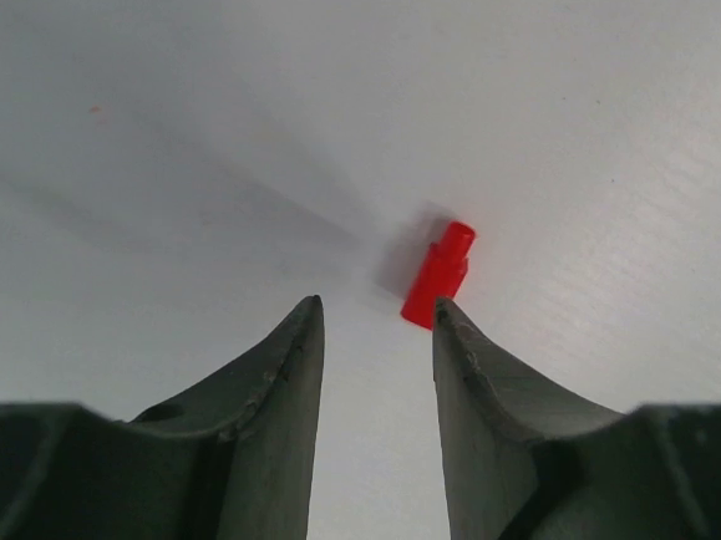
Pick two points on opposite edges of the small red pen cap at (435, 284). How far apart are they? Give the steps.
Physical size: about 3.5 cm
Opposite edges: (418, 324), (464, 224)
Size in pixels = sqrt((464 - 418)^2 + (324 - 224)^2) = 110 px
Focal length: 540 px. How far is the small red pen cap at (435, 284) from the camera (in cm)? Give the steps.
Distance = focal length * physical size / size in pixels = 540 * 3.5 / 110 = 17.2 cm
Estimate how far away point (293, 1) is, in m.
0.15
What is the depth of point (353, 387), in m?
0.19
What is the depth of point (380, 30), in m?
0.15
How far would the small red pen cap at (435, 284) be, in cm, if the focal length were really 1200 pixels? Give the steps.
Distance = focal length * physical size / size in pixels = 1200 * 3.5 / 110 = 38.2 cm
